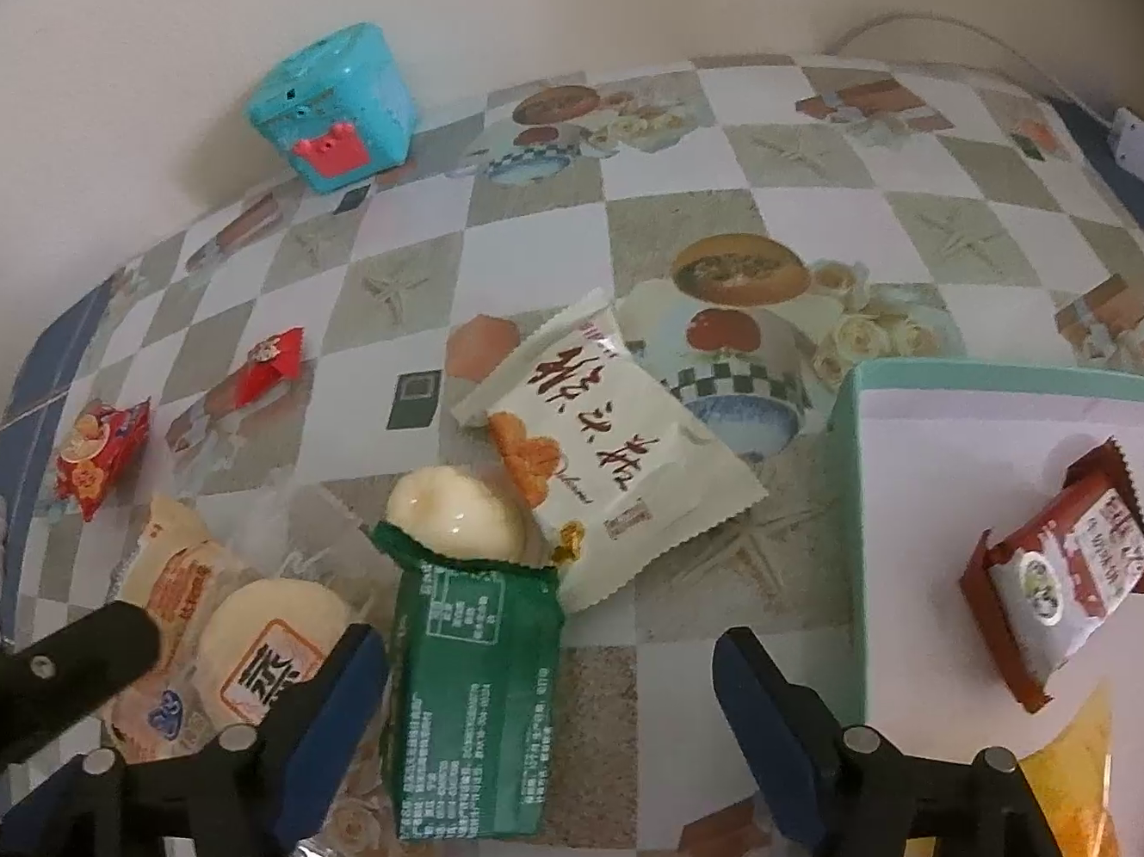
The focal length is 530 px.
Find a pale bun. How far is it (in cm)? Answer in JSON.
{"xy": [462, 524], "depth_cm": 13.9}
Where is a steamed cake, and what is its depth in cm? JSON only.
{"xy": [259, 656], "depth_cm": 12.2}
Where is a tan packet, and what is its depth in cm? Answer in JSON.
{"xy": [177, 570], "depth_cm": 14.0}
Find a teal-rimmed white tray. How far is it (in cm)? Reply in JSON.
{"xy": [853, 502], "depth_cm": 12.3}
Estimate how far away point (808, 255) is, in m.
0.179
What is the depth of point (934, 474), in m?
0.135
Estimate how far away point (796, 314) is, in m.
0.171
